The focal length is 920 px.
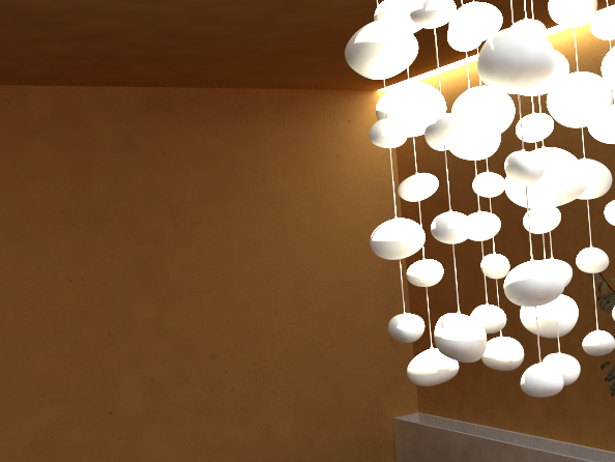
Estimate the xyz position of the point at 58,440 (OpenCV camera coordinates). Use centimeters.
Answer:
(-162, 137, 607)

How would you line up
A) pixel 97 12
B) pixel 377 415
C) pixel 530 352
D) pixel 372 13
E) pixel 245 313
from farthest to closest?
1. pixel 377 415
2. pixel 245 313
3. pixel 530 352
4. pixel 372 13
5. pixel 97 12

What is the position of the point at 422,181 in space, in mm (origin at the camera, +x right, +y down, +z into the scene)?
(256, -109, 2032)

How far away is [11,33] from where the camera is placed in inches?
189

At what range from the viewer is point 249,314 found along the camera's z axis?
6.72m

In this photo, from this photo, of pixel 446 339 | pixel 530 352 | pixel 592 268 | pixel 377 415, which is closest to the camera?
pixel 446 339

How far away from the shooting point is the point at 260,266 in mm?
6783

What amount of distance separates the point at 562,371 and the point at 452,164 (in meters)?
5.05

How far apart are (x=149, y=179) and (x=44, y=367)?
143 centimetres

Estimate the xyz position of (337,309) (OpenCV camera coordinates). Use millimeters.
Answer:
(228, 601, 7045)

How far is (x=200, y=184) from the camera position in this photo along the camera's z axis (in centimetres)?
661

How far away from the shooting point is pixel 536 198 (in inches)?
68.1

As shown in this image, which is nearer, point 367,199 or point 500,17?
point 500,17

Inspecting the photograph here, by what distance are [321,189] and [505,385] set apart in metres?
2.04

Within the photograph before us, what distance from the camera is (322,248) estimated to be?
23.0 ft

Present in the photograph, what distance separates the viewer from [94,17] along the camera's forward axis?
15.1 feet

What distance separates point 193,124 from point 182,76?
50cm

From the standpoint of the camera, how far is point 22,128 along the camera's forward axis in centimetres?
610

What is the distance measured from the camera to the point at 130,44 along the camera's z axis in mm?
5191

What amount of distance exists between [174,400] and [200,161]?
1.69 m

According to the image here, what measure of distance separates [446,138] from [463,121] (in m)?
0.19

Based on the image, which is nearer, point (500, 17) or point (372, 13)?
point (500, 17)

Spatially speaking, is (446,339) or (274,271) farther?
(274,271)
